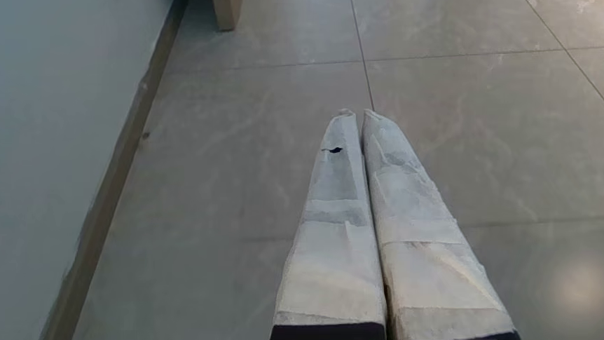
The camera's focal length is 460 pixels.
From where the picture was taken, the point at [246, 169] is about 42.1 in away.
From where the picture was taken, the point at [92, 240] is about 35.6 in away.
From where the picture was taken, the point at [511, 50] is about 52.7 in away.
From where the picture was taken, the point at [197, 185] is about 41.1 in away.
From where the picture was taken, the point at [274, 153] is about 43.3 in away.
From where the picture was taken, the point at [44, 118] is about 30.4 in away.
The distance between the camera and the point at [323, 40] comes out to 56.5 in.
